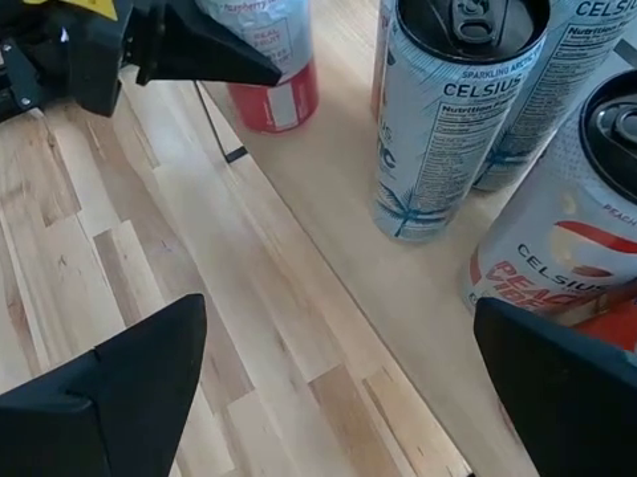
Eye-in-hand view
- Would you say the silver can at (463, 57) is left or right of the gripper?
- The silver can at (463, 57)? right.
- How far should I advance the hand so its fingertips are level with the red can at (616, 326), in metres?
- About 0.034m along the axis.
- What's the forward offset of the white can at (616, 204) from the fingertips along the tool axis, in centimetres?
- 2.6cm more.
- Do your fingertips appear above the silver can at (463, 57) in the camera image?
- No.
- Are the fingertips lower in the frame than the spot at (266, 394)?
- No.
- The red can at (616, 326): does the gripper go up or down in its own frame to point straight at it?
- To aim directly at the red can at (616, 326), the end effector must shift, in its own frame, down.
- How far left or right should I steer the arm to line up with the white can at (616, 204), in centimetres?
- Probably 7.9cm to the right.
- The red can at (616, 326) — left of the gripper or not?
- no
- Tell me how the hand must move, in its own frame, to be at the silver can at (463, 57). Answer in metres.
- You'd move 0.041m to the right, 0.062m up and 0.063m forward.
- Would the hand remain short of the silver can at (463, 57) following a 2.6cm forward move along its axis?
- yes
